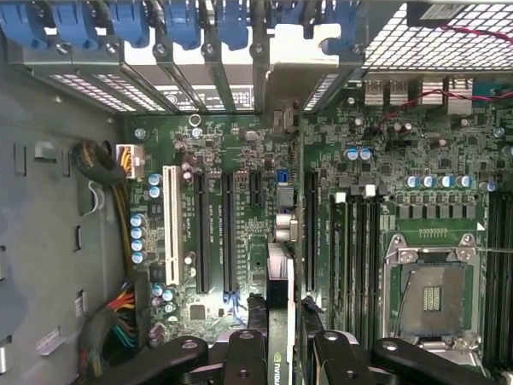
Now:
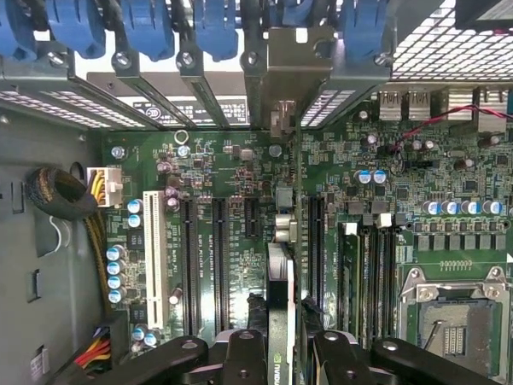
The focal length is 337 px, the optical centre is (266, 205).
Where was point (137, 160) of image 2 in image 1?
[157, 141]
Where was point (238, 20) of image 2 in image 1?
[248, 19]
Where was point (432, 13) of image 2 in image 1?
[394, 14]
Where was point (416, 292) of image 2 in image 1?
[398, 255]
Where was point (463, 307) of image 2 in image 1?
[439, 269]
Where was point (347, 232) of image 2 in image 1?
[337, 201]
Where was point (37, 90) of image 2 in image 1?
[91, 73]
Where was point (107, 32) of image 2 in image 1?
[150, 28]
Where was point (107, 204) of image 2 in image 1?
[132, 176]
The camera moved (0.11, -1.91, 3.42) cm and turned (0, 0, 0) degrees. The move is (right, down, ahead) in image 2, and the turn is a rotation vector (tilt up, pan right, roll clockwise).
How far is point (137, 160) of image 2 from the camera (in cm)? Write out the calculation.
Match in image 1: (157, 141)
Lens distortion: small
Without the rotation = (157, 141) rotated by (0, 0, 0) degrees = (157, 141)
Parallax in x = 157 - 137 = 20 px
Pixels from centre = 157 - 266 = -109 px
Depth = (focal length * move right - pixels from centre * move ahead) / parallax = (337 * 0.11 - (-109) * 3.42) / 20 = (37.07 - (-372.78)) / 20 = 409.85 / 20 = 20.5 cm
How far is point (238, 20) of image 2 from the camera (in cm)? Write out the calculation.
Match in image 1: (248, 19)
Lens distortion: small
Without the rotation = (248, 19) rotated by (0, 0, 0) degrees = (248, 19)
Parallax in x = 248 - 238 = 10 px
Pixels from centre = 248 - 266 = -18 px
Depth = (focal length * move right - pixels from centre * move ahead) / parallax = (337 * 0.11 - (-18) * 3.42) / 10 = (37.07 - (-61.56)) / 10 = 98.63 / 10 = 9.9 cm
